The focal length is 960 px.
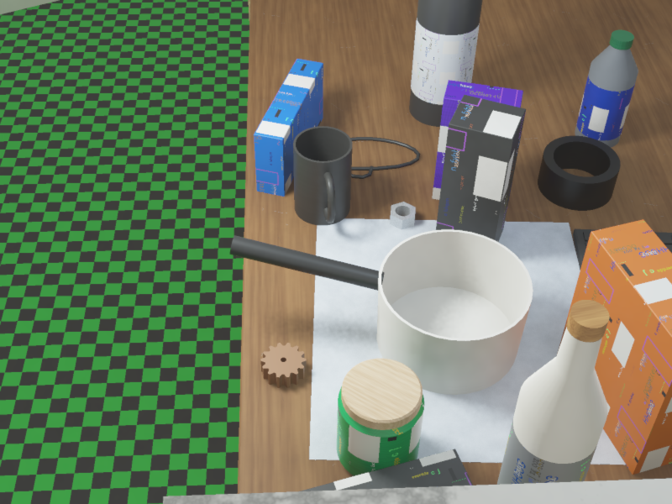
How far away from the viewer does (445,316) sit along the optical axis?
1.145 metres

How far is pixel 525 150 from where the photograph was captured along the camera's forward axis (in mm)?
1384

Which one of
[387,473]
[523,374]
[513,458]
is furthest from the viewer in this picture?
[523,374]

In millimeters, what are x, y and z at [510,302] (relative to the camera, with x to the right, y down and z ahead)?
(205, 60, 1128)

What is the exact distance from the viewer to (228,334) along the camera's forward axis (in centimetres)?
229.6

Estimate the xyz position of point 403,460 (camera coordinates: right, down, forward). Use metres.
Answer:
(0.068, 0.209, 0.962)

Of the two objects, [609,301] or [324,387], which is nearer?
[609,301]

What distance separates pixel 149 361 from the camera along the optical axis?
2233 millimetres

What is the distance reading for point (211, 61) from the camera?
123.33 inches

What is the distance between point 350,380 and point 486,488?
44.1 centimetres

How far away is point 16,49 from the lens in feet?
10.377

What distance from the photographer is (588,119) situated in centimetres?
136.8

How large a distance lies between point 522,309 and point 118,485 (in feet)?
3.927

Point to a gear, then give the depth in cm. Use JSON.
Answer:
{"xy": [283, 364], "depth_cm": 106.9}

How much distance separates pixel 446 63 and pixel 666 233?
37.7 centimetres

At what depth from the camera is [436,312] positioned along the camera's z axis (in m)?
1.149

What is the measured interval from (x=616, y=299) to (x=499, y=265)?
19.2 cm

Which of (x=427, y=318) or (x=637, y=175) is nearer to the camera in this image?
(x=427, y=318)
